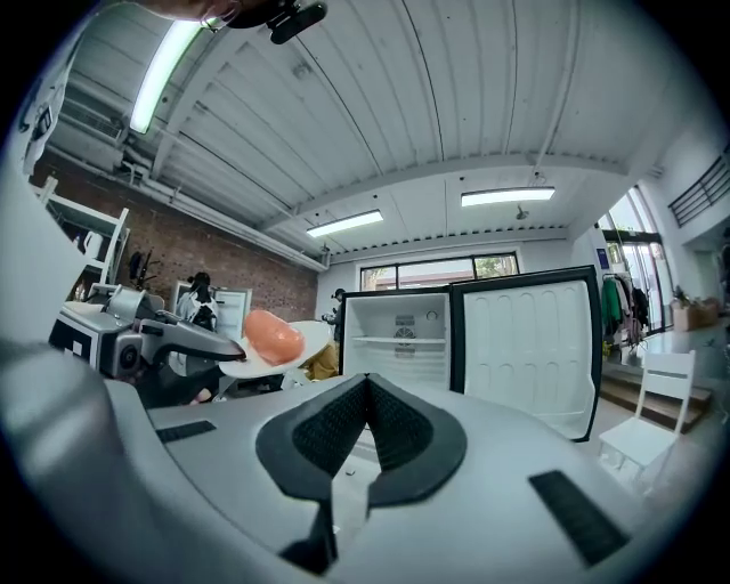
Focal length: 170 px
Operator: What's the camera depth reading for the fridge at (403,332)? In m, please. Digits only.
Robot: 0.75
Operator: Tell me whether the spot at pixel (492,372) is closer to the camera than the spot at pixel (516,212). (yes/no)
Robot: Yes.
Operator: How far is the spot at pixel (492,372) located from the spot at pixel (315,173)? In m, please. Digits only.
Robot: 2.42
